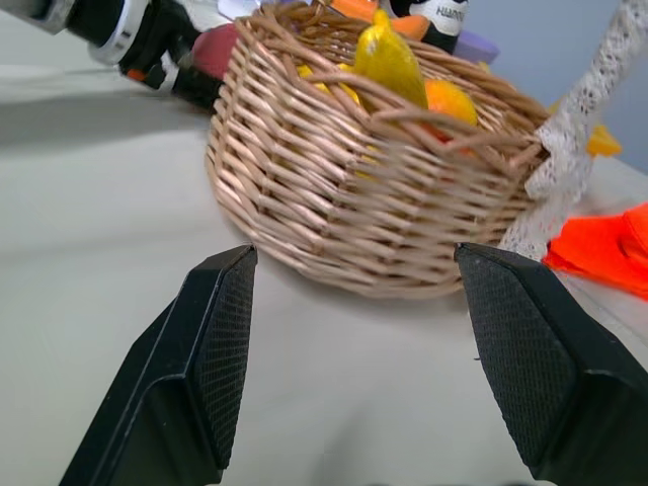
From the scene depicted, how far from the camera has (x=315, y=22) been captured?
10.91 inches

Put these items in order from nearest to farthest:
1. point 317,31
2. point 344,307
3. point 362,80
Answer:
1. point 362,80
2. point 344,307
3. point 317,31

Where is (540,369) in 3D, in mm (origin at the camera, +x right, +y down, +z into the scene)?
(36, 21, 65)

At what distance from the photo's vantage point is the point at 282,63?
16.9 cm

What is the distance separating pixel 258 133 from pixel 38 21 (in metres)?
0.196

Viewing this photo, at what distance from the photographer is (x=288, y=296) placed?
0.666 ft

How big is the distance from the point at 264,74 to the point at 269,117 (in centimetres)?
1.9

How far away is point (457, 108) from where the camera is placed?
0.266m

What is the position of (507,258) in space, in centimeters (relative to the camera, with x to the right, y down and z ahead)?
(3.9, 0.3, 8.2)

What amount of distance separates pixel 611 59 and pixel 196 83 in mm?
272

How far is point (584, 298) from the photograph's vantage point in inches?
11.38

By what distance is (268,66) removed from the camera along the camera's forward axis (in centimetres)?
17.3

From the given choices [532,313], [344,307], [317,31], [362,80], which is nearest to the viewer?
[532,313]

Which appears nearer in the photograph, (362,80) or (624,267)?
(362,80)

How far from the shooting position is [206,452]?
0.065 metres

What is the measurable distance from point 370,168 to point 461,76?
18.1cm

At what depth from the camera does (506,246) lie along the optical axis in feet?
0.671

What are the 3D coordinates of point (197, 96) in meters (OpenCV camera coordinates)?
(-0.099, -0.119, 0.326)

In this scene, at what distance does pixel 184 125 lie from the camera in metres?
0.315

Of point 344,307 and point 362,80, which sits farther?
point 344,307

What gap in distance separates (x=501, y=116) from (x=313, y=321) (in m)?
0.199

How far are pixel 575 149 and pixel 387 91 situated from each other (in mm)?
91

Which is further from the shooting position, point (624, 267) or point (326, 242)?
point (624, 267)
